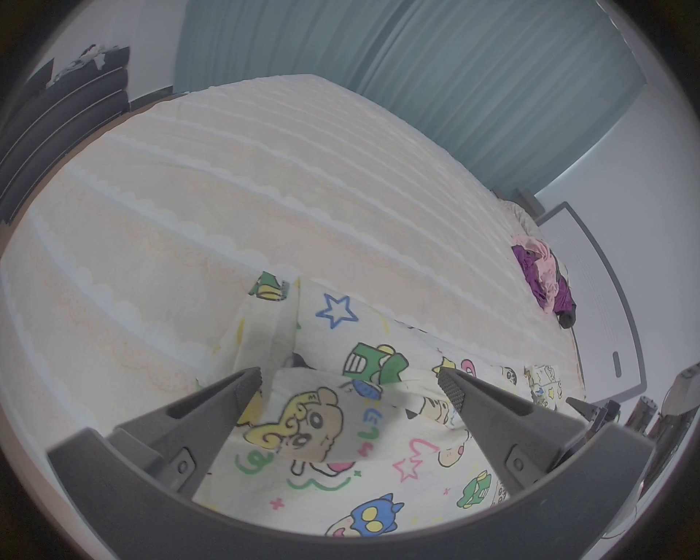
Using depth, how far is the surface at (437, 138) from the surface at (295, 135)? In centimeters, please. 141.1 centimetres
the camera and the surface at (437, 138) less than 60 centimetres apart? nope
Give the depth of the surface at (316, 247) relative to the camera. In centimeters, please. 16.6 centimetres
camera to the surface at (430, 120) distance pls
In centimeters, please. 102.6 centimetres
